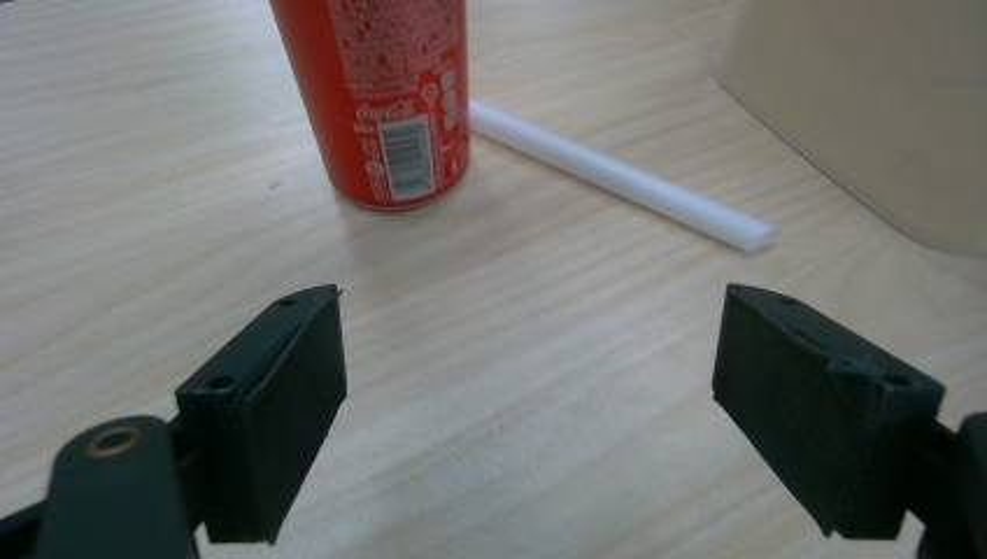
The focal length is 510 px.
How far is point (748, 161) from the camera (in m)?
0.208
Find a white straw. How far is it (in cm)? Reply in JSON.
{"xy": [676, 203], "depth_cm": 18.6}
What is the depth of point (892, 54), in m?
0.166
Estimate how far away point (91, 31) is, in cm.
25.9
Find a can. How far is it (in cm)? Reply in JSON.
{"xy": [375, 50], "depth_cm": 13.4}
